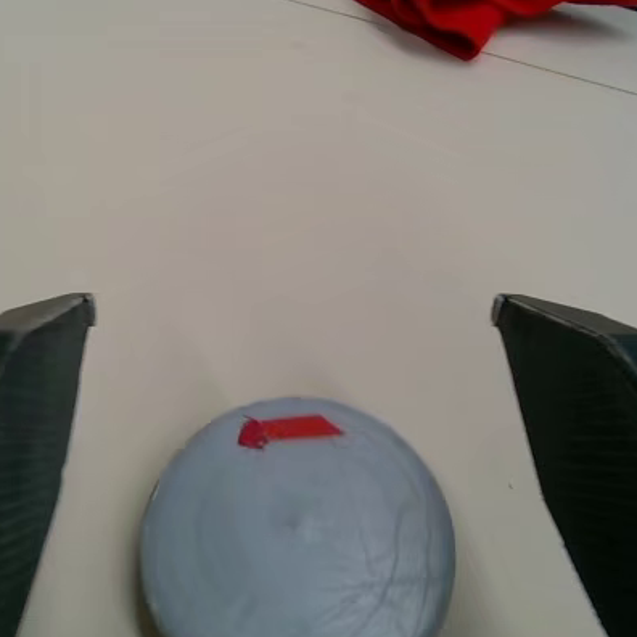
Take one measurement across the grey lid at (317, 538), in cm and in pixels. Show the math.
Real size ≈ 4.7 cm
Edge pixels: (140, 538), (454, 538)
Size in pixels = 454 − 140 = 314 px
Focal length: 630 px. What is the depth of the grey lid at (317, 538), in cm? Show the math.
Depth = focal length × real size / size in pixels = 630 × 4.7 / 314 = 9.4 cm
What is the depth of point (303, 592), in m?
0.09
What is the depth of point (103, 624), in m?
0.10
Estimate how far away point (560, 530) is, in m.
0.08
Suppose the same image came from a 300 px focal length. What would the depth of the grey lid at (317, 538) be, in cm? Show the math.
Depth = focal length × real size / size in pixels = 300 × 4.7 / 314 = 4.5 cm
